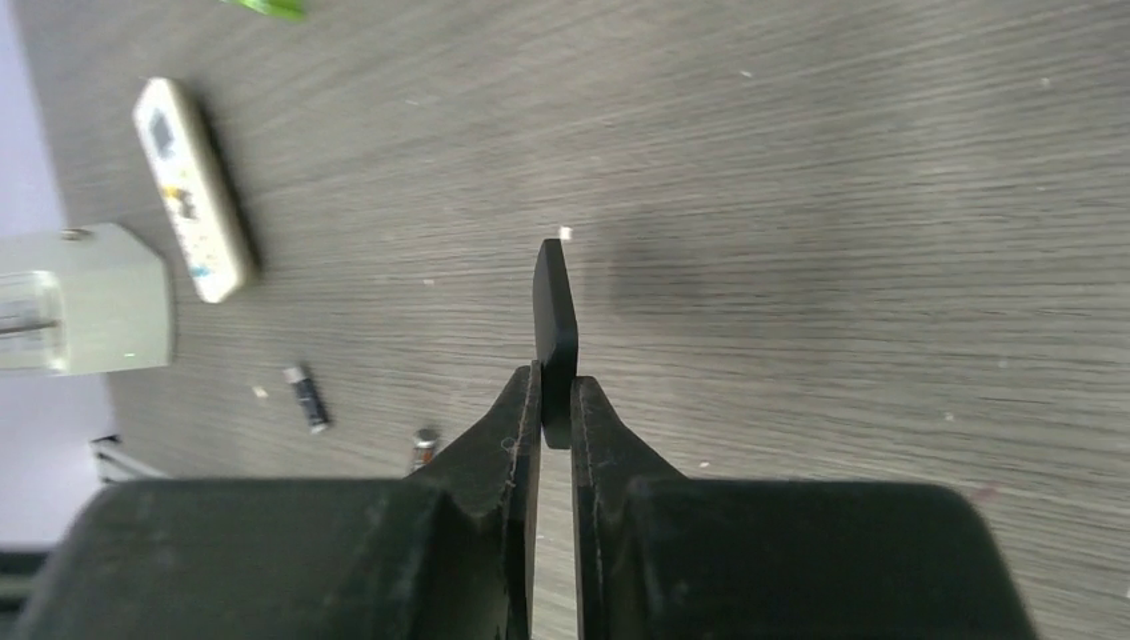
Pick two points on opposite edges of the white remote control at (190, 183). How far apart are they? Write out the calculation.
Real size ≈ 13.5 cm
Edge pixels: (152, 78), (231, 292)
Size in the image = √((231 − 152)² + (292 − 78)²) = 228 px
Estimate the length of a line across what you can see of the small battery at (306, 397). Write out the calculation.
Real size ≈ 4.1 cm
Edge pixels: (292, 367), (322, 429)
Size in the image = √((322 − 292)² + (429 − 367)²) = 69 px
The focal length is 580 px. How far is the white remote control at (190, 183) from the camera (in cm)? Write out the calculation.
Distance = focal length × real size / size in the image = 580 × 13.5 / 228 = 34.3 cm
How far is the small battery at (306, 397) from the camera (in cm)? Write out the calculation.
Distance = focal length × real size / size in the image = 580 × 4.1 / 69 = 34.5 cm
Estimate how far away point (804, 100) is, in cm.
16.1
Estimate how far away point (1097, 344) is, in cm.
13.5
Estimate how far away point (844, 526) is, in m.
0.033
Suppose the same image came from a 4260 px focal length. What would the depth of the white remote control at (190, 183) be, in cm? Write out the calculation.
Distance = focal length × real size / size in the image = 4260 × 13.5 / 228 = 252.2 cm
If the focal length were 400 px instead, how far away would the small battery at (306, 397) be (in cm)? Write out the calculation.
Distance = focal length × real size / size in the image = 400 × 4.1 / 69 = 23.8 cm
